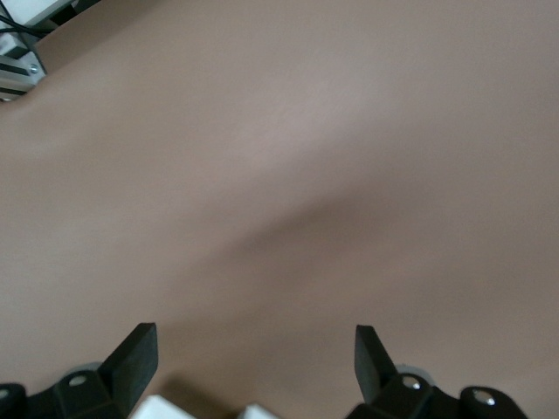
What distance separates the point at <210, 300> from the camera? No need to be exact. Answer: 20 in
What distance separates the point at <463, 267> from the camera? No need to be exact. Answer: 18 in
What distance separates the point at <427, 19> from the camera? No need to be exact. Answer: 16 in
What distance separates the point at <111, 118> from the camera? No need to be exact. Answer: 18 in
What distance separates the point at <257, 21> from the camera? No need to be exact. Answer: 16 in
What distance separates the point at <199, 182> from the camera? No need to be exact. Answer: 18 in
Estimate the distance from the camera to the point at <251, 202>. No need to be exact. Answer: 18 in
